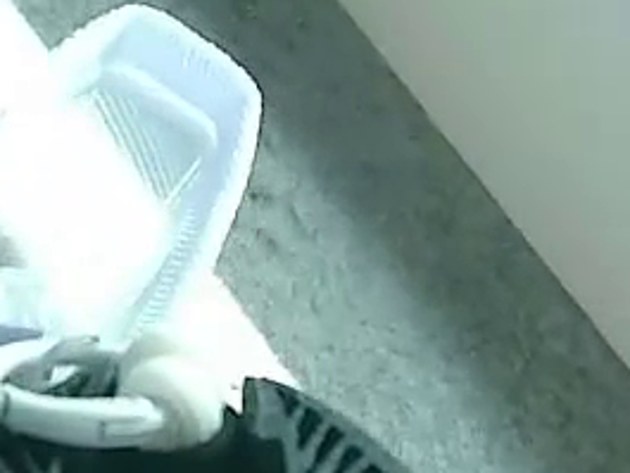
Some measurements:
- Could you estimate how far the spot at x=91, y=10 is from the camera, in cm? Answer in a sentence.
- Measured from the camera, the spot at x=91, y=10 is 45.8 centimeters away.
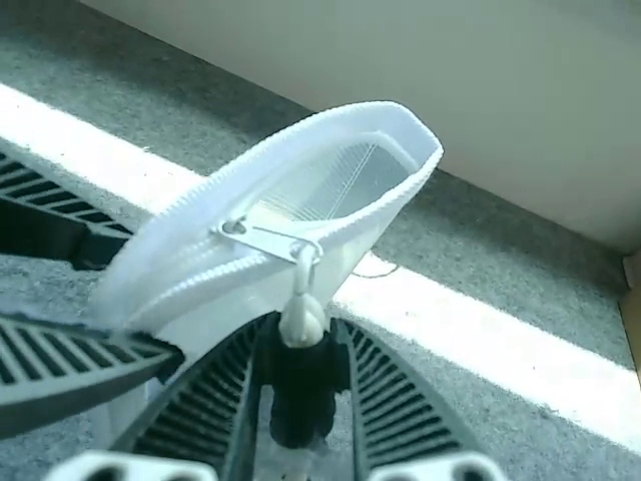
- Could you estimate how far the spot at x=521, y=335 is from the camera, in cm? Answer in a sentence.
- Measured from the camera, the spot at x=521, y=335 is 40.6 centimeters away.
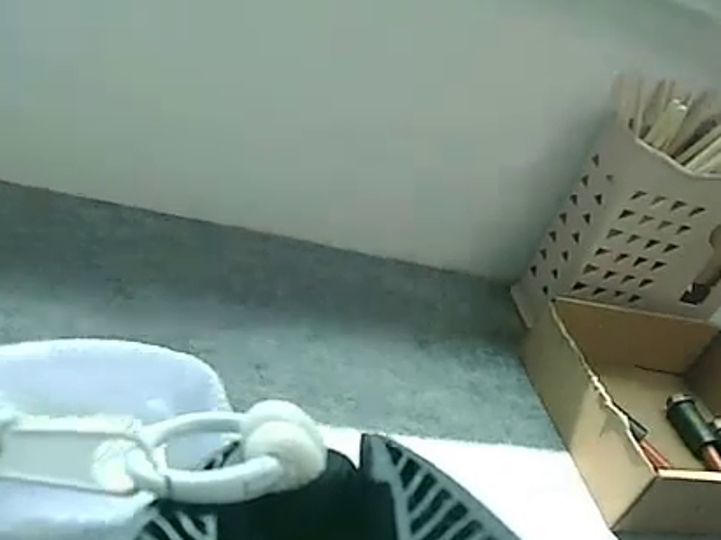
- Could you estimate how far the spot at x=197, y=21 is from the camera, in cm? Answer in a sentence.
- Measured from the camera, the spot at x=197, y=21 is 46.1 centimeters away.
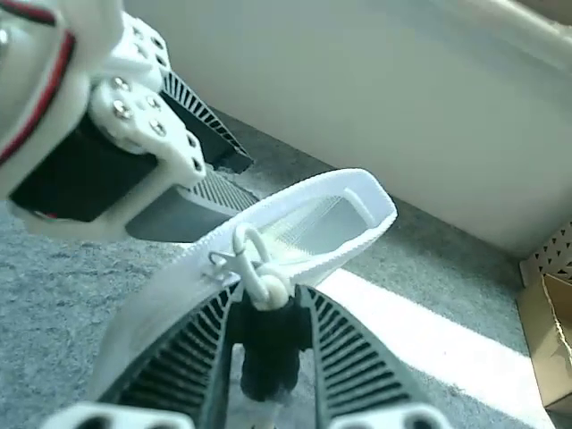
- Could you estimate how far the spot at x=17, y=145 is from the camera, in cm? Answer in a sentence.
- Measured from the camera, the spot at x=17, y=145 is 9.2 centimeters away.
